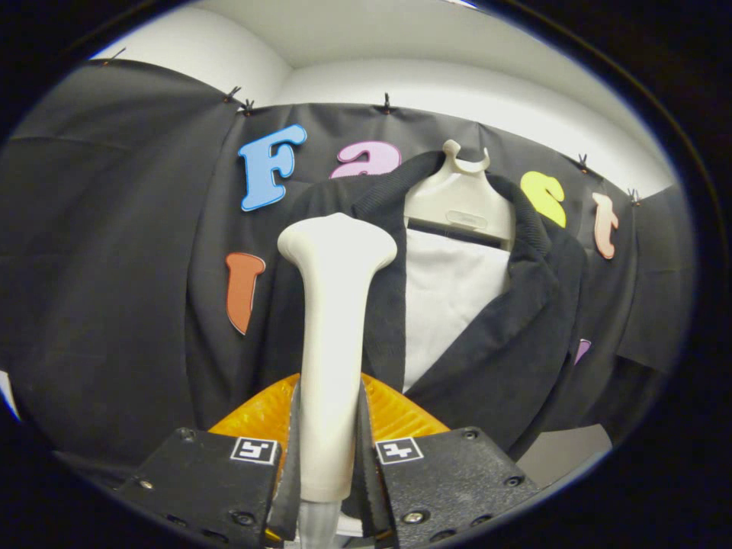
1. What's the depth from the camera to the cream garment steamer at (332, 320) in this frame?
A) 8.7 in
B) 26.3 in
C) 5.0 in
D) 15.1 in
C
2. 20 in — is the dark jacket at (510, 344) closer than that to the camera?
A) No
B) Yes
B
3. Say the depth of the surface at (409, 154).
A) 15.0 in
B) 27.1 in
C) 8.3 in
B
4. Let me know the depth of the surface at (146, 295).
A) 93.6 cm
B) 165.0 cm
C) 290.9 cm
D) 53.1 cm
D
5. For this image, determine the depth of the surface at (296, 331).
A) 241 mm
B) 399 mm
A
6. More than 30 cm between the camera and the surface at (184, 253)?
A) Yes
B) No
A
